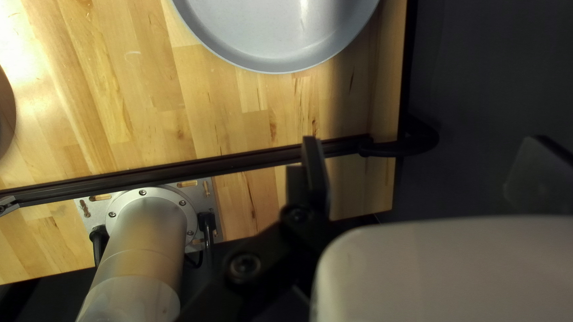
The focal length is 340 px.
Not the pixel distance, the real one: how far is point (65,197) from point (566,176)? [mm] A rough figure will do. ~500 mm
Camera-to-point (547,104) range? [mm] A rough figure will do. ~377 mm
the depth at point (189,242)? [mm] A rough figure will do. ~519 mm
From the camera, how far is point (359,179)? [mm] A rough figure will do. ~539 mm
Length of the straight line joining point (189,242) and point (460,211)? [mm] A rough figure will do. ~428 mm
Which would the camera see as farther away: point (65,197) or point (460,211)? point (460,211)
